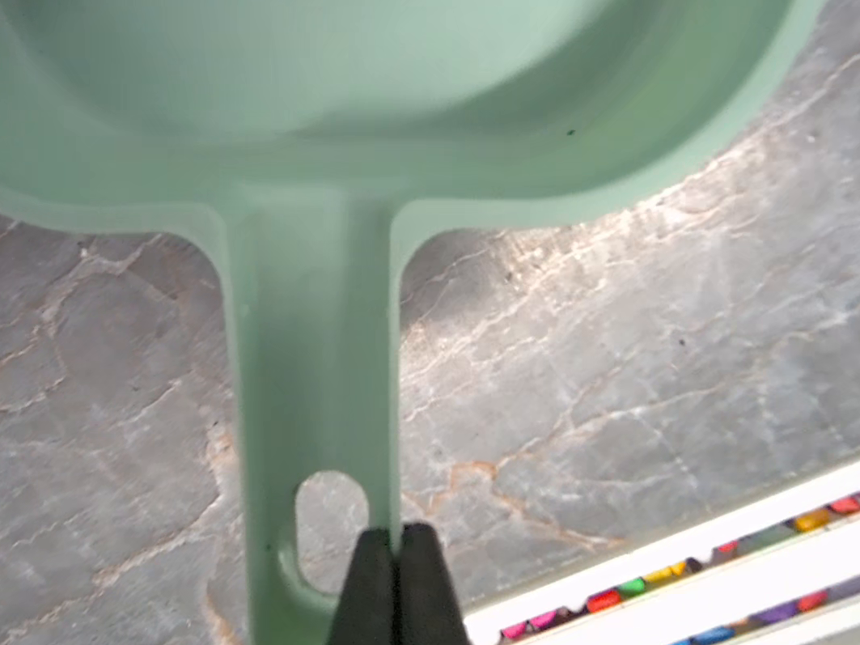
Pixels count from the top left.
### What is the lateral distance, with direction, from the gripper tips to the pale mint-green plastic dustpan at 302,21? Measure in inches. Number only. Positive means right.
-0.6

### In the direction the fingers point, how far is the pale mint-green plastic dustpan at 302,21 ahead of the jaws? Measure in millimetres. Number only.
66

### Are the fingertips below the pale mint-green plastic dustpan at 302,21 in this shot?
yes

